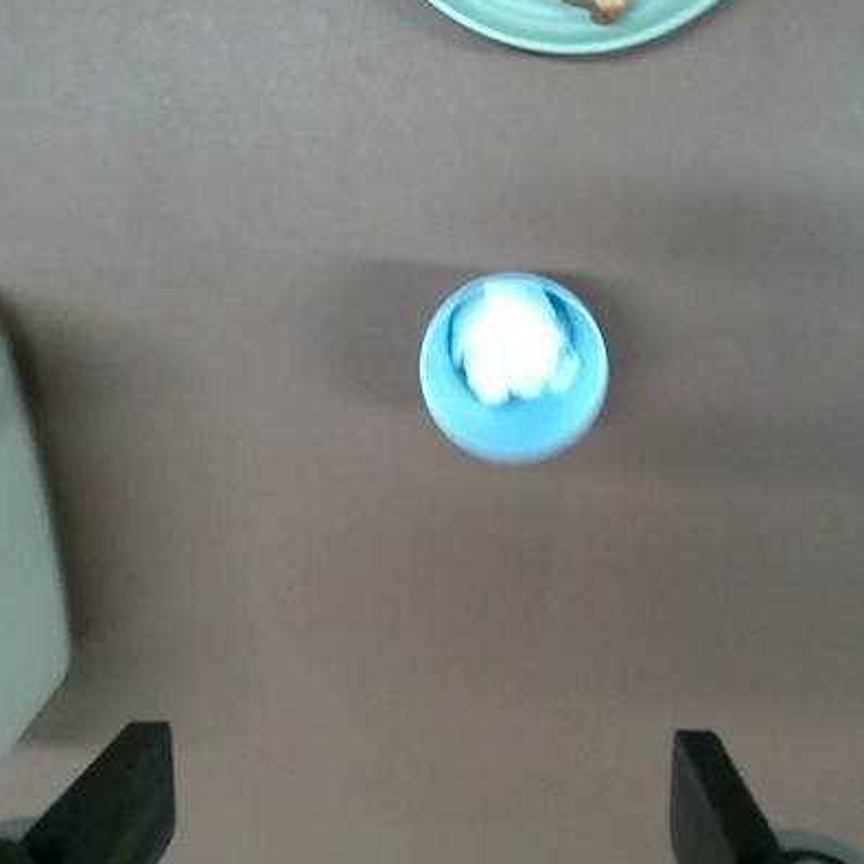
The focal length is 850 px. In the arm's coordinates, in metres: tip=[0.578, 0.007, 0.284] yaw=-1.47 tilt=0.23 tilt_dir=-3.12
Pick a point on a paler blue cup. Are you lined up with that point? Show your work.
Paler blue cup: pixel (521, 429)
Going straight down, the gripper lands at: (462, 430)
Offset right in the image ≈ 0.027 m
Offset up in the image ≈ -0.001 m
Image right, in the arm's axes = (cos(yaw), sin(yaw)) = (cos(-1.47), sin(-1.47)) = (0.101, -0.995)
Image up, in the arm's axes = (-sin(yaw), cos(yaw)) = (0.995, 0.101)
Move = offset right × image right + offset up × image up = 0.027 × (0.101, -0.995) + (-0.001) × (0.995, 0.101) = (0.002, -0.027) m
Target = tip + move = (0.578, 0.007) + (0.002, -0.027) = (0.580, -0.020) m
Distance to move = √(0.002² + (-0.027)²) = 0.027 m
Lined up (within 0.02 m)? 0.027 ≥ 0.02, so no
